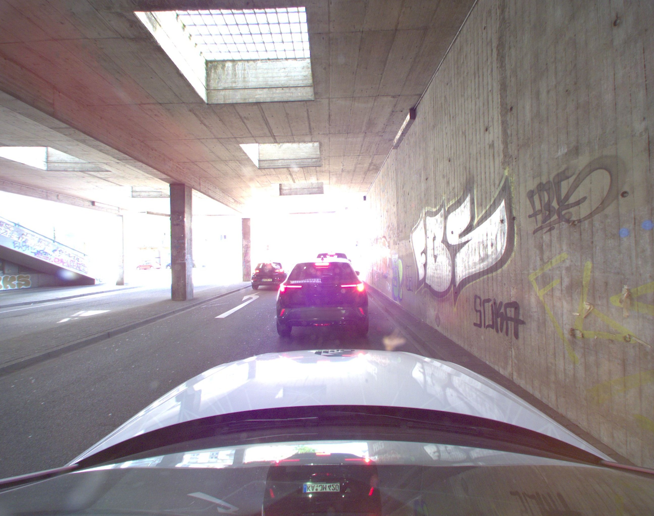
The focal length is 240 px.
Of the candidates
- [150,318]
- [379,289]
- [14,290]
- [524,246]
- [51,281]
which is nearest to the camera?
[524,246]

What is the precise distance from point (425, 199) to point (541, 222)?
2962 millimetres

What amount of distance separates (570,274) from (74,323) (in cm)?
859

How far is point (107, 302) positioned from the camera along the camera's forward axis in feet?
30.1

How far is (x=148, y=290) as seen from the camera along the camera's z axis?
13.4 metres

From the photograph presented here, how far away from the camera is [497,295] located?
9.85ft

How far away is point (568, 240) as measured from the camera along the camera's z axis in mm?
2119

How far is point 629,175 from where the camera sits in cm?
169

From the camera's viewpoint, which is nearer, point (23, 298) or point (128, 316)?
point (128, 316)

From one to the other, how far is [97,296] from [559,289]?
1604 centimetres

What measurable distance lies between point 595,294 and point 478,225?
5.25 ft

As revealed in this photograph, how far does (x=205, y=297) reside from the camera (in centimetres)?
914

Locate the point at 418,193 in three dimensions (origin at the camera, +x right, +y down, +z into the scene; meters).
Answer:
(2.00, -1.43, 5.64)

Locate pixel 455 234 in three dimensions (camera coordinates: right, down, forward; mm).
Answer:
(2030, -352, 4028)

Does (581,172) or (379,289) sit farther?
(379,289)

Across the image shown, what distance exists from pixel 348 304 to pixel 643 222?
3.45 meters

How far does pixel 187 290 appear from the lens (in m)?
8.51

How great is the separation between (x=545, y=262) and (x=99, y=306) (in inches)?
468

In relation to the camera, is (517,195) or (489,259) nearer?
(517,195)

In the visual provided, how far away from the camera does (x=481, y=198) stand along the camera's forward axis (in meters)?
3.30

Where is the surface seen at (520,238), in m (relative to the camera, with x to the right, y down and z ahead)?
(2.03, -0.20, 2.63)

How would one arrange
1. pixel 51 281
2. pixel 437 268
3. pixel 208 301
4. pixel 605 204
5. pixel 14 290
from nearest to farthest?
pixel 605 204, pixel 437 268, pixel 208 301, pixel 14 290, pixel 51 281

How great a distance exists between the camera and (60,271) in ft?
46.6
